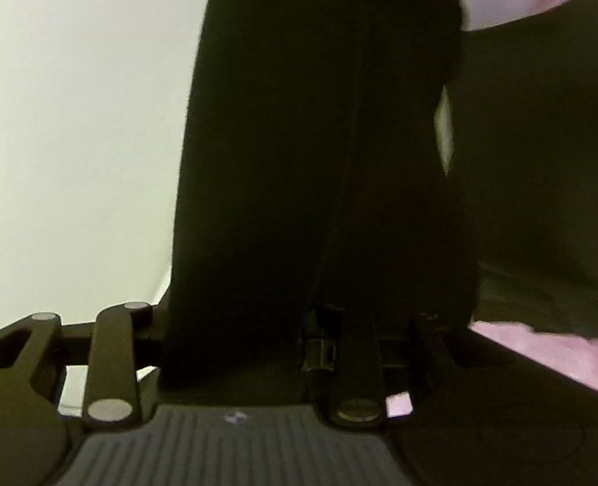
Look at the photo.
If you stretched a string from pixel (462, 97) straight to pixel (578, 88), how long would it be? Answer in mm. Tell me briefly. approx 121 mm
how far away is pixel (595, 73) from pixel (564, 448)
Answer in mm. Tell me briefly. The distance is about 354 mm.
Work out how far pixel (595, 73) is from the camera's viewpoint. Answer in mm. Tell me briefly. Roughly 277 mm from the viewpoint.
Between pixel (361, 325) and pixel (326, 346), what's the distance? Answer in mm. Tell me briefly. Best guess: 11 mm.
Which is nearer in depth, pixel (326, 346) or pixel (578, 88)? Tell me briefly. Pixel (326, 346).
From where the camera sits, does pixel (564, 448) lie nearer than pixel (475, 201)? yep
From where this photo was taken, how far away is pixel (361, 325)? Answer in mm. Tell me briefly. Around 101 mm.
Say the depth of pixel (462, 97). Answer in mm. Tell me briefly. About 374 mm from the camera.
